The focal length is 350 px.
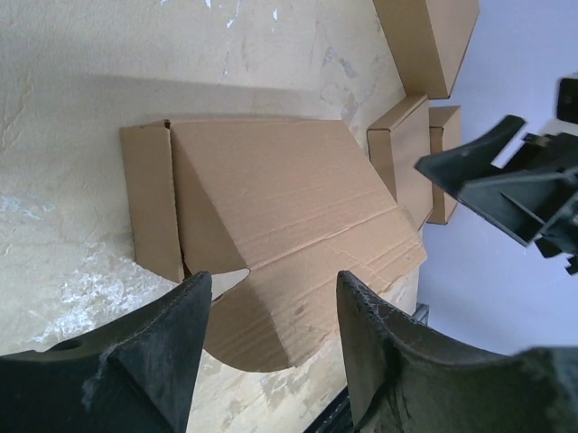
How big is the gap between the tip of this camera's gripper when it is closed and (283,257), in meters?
0.041

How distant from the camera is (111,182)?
0.217m

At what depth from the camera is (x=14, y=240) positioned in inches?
7.21

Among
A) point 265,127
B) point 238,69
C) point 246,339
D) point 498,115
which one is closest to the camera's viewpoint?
point 246,339

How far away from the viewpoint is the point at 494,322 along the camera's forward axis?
2.263 feet

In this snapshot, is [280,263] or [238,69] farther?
[238,69]

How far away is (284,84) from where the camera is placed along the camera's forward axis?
0.323 m

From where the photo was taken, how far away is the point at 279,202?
0.211 metres

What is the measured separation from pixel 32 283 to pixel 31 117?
0.090 metres

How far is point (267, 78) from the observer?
1.003 ft

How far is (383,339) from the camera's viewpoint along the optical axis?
3.09 inches

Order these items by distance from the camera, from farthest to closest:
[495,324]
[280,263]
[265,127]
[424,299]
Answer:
1. [424,299]
2. [495,324]
3. [265,127]
4. [280,263]

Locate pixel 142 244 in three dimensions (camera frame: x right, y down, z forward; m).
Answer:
(-0.099, 0.016, 0.228)

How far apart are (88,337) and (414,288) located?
69.1 cm

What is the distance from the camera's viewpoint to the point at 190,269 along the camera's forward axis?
0.205 metres

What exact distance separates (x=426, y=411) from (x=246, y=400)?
33.9 cm

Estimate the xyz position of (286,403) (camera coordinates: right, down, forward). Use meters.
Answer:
(-0.008, 0.216, 0.410)

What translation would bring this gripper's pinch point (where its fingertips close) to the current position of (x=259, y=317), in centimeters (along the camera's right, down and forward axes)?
(-0.8, 2.1, 1.8)

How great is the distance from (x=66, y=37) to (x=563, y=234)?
0.427m

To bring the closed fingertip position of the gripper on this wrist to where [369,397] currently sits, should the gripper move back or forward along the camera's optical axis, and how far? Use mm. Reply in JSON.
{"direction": "back", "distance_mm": 59}

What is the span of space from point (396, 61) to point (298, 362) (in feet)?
1.470

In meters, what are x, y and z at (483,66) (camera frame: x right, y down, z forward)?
(0.331, -0.267, 0.605)

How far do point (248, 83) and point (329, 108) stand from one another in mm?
120

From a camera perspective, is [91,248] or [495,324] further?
[495,324]

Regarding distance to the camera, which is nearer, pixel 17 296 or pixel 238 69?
pixel 17 296

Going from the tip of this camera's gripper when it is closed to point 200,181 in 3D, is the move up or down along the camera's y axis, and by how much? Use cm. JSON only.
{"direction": "up", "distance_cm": 4.4}

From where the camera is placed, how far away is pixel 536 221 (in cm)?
29.2
